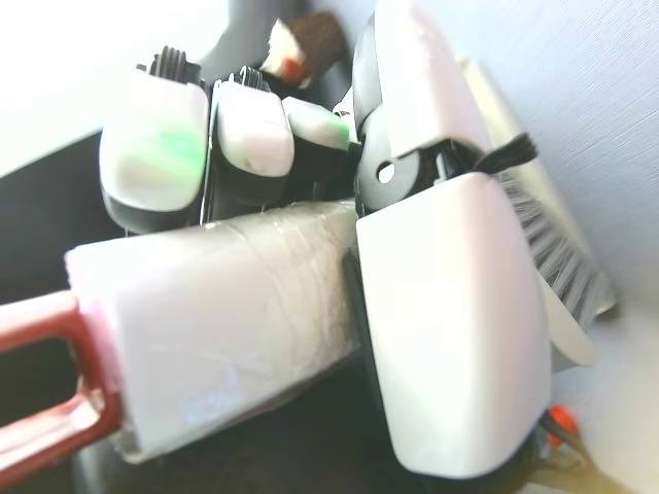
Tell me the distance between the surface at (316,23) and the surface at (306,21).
0.011 m
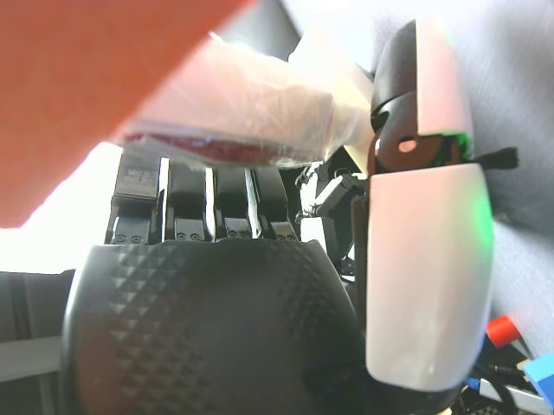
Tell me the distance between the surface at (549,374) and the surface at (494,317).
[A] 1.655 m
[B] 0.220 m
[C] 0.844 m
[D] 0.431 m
B
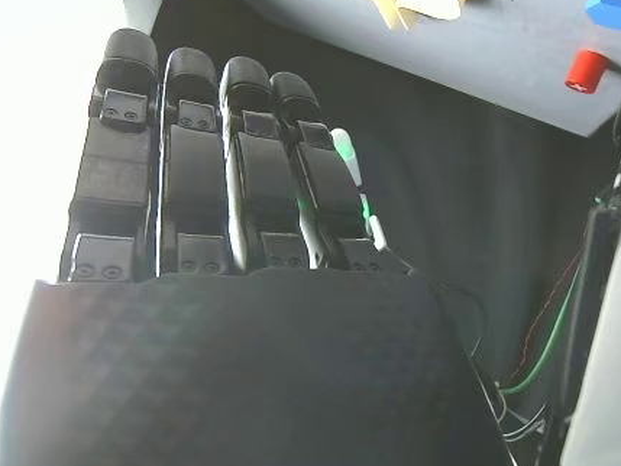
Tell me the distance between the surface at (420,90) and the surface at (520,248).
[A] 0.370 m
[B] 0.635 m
A
